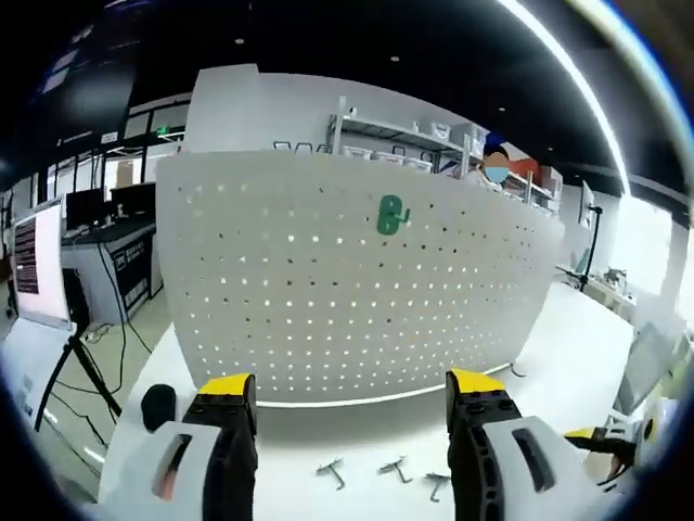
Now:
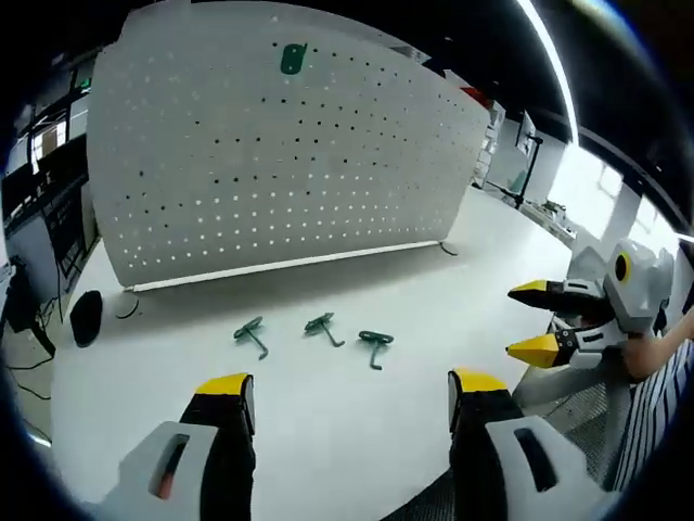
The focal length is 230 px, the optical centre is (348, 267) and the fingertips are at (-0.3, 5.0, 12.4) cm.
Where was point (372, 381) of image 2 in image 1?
[429, 510]
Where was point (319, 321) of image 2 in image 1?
[392, 464]
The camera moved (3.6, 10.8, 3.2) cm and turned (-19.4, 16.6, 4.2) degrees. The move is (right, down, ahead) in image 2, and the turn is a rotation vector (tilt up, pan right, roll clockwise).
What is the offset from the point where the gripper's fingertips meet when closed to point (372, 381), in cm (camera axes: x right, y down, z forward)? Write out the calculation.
Same point in image 1: (429, 510)
Lens distortion: too large to triangulate
Estimated depth ~ 24.0 cm
Right of the camera ~ 2.7 cm
Down from the camera ~ 13.0 cm
Offset = (right, down, depth) - fingertips = (2.7, 13.0, 24.0) - (-0.3, 5.0, 12.4) = (3.0, 8.0, 11.6) cm
Is that point where the fingertips would close? no
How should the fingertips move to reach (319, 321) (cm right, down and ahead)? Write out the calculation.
Same point in image 1: (392, 464)
Lens distortion: too large to triangulate
Estimated depth ~ 28.2 cm
Right of the camera ~ -3.7 cm
Down from the camera ~ 6.8 cm
Offset = (right, down, depth) - fingertips = (-3.7, 6.8, 28.2) - (-0.3, 5.0, 12.4) = (-3.4, 1.8, 15.8) cm
Is that point where the fingertips would close? no
